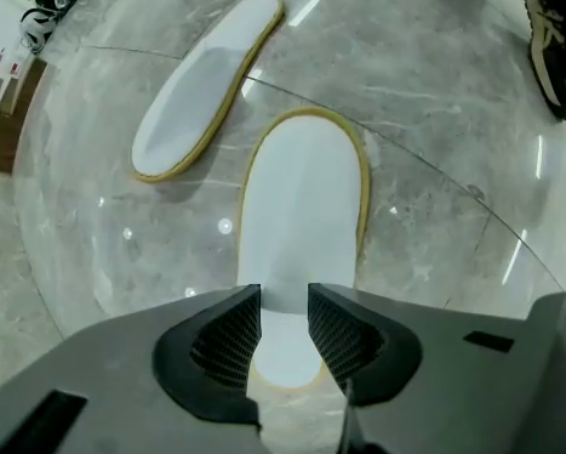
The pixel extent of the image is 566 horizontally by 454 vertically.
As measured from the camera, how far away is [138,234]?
18.9 cm

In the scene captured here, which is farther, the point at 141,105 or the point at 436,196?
the point at 141,105

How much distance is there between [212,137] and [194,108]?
38 mm

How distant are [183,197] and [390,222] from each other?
7.74 inches

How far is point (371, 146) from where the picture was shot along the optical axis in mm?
137

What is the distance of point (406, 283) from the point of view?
145mm

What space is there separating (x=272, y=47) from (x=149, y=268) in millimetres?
287

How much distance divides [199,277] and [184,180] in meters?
0.10

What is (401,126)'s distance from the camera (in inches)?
5.07

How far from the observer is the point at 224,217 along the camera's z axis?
0.541 ft

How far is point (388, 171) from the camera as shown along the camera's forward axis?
138 millimetres

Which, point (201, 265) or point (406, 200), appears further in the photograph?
point (201, 265)

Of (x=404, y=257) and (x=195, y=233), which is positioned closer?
(x=404, y=257)

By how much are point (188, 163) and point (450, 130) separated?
257 millimetres

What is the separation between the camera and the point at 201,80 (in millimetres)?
144

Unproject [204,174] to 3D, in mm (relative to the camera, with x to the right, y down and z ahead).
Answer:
(-77, -50, 164)

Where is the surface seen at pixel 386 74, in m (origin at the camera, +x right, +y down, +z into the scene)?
(0.101, -0.142, 0.124)

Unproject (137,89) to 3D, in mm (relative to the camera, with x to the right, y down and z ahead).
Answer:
(-212, -187, 174)

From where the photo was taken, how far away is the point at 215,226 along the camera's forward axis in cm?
16.8

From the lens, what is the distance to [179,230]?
6.94 inches
